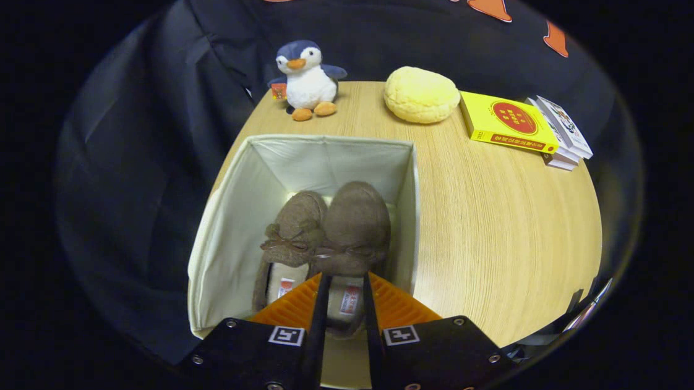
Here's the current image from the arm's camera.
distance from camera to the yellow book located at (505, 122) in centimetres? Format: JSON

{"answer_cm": 34.0}

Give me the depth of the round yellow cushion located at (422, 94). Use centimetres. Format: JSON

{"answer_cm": 32.8}

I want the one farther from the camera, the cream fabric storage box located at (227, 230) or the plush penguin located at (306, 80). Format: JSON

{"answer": "plush penguin"}

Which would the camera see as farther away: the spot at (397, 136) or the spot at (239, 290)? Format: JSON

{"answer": "spot at (397, 136)"}

